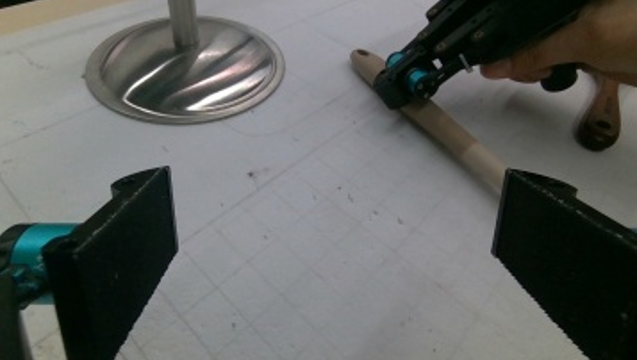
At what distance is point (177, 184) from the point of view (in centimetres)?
21.5

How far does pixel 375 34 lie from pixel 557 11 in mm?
164

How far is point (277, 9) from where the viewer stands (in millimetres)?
371

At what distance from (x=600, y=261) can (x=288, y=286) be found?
13.4 centimetres

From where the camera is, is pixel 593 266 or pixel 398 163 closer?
pixel 593 266

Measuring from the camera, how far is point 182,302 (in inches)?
6.74

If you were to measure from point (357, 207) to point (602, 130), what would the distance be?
19.0cm

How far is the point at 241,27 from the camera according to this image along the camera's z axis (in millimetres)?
328

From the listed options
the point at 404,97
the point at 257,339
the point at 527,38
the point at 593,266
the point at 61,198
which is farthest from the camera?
the point at 404,97

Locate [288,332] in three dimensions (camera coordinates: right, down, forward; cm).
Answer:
(-1.3, 6.6, 17.0)

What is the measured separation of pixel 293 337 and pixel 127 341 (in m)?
0.07

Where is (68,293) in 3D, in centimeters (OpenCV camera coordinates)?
(-4.0, 1.8, 5.9)

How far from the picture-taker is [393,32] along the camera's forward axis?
0.37 m

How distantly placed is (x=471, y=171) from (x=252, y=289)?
0.16 metres

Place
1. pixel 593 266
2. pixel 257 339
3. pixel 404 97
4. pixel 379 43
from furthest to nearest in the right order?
pixel 379 43, pixel 404 97, pixel 257 339, pixel 593 266

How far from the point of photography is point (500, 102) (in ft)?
1.02

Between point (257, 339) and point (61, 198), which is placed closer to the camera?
point (257, 339)

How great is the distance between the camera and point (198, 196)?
0.21 meters

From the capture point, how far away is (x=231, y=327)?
0.17 m

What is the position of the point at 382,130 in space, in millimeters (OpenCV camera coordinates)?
(44, -34, 268)

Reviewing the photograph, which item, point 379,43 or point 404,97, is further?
point 379,43

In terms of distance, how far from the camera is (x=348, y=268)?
0.20 meters
